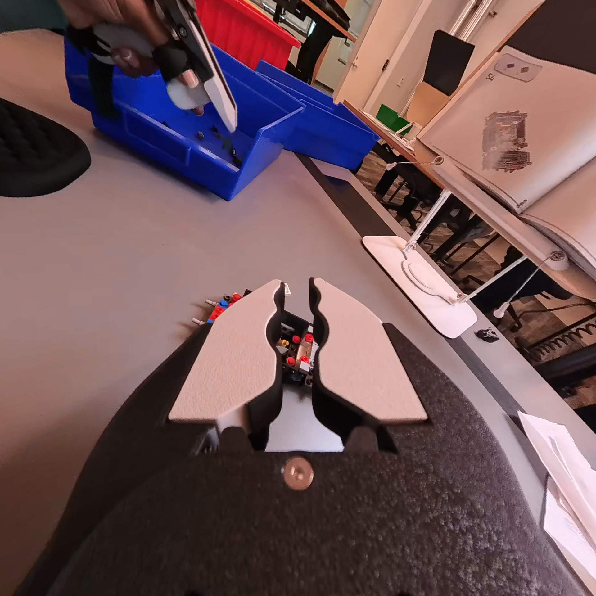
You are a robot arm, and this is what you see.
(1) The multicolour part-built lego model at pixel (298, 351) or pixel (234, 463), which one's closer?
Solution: pixel (234, 463)
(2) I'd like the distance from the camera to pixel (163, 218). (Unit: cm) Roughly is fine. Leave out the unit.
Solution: 27
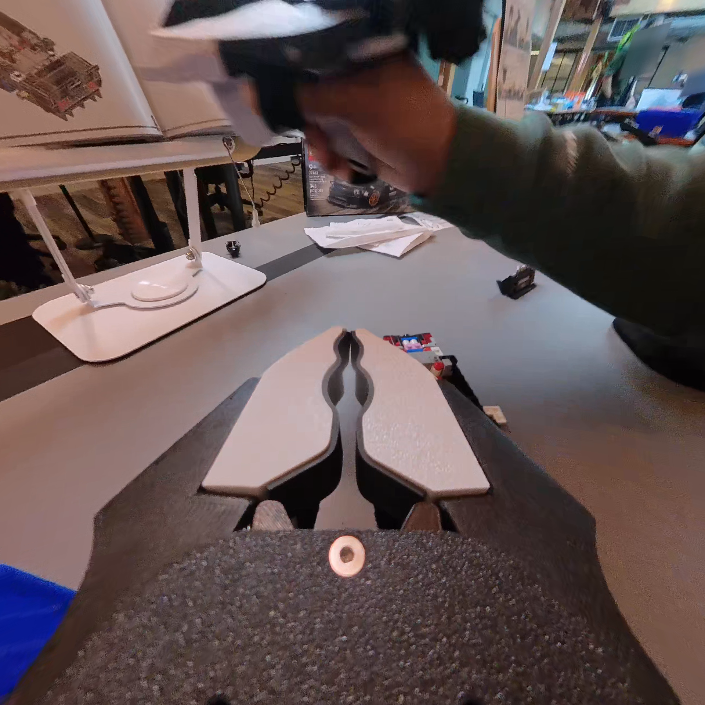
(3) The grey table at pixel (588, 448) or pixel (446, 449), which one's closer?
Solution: pixel (446, 449)
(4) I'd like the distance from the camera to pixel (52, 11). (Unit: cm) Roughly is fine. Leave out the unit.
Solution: 20
